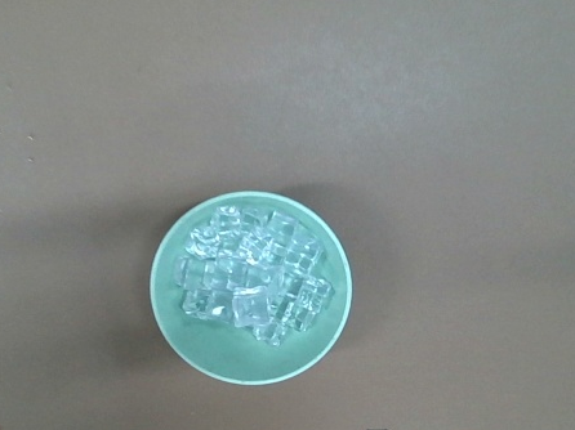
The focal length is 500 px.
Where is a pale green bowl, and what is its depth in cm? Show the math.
Position in the image: (224, 352)
Edge pixels: (151, 288), (351, 288)
Size in pixels = 351 - 151 = 200 px
Real size ≈ 13.4 cm
Depth = focal length × real size / size in pixels = 500 × 13.4 / 200 = 33.5 cm
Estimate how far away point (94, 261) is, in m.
0.389
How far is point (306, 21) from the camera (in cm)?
34.5
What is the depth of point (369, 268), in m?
0.384
